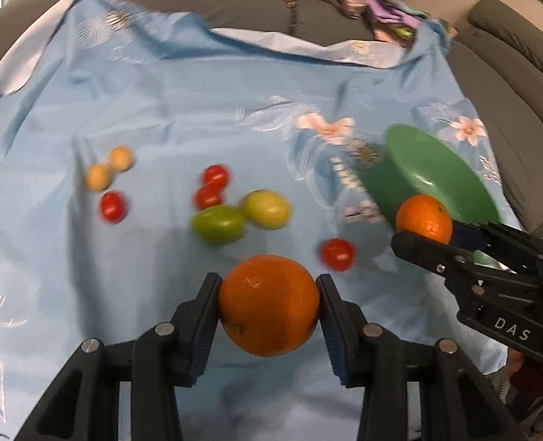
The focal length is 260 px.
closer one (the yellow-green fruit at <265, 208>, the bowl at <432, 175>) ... The yellow-green fruit.
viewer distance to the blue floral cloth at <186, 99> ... 12.7 in.
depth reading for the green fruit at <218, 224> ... 8.1 in.
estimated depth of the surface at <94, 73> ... 11.7 in.
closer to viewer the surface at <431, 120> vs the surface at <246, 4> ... The surface at <246, 4>.
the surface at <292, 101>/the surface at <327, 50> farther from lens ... The surface at <327, 50>.
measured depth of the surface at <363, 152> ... 14.7 in.
